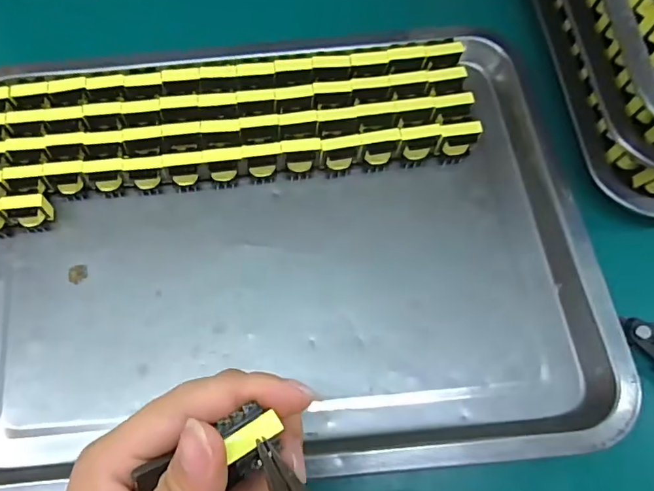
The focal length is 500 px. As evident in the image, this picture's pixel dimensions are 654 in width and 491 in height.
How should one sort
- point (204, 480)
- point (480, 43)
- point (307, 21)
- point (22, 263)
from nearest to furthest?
point (204, 480), point (22, 263), point (480, 43), point (307, 21)

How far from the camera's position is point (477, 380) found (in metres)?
0.287

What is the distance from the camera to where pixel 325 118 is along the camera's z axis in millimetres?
327

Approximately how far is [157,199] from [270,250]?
82 millimetres

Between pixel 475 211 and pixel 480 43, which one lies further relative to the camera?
pixel 480 43

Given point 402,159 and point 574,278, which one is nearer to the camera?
point 574,278

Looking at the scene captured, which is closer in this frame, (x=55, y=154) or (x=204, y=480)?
(x=204, y=480)

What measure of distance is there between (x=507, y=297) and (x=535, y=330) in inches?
0.95

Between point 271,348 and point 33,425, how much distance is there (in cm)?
14.1

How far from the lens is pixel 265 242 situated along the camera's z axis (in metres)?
0.314

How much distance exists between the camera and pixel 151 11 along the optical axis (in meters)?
0.485

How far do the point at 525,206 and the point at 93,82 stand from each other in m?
0.283

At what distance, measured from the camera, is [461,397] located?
28.1cm

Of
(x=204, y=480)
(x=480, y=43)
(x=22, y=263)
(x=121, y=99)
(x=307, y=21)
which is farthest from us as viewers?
(x=307, y=21)

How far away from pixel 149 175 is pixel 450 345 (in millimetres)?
207

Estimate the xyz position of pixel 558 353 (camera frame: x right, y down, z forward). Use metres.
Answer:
(0.128, 0.063, 0.300)

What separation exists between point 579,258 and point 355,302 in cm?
12.8

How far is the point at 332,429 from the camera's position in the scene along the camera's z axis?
0.270m

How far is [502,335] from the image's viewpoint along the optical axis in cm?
30.3

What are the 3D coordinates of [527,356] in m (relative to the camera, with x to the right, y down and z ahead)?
(0.111, 0.065, 0.298)

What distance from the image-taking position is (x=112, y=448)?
16.5cm

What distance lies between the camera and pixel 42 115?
12.10 inches

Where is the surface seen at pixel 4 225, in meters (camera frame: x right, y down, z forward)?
(-0.201, -0.013, 0.288)
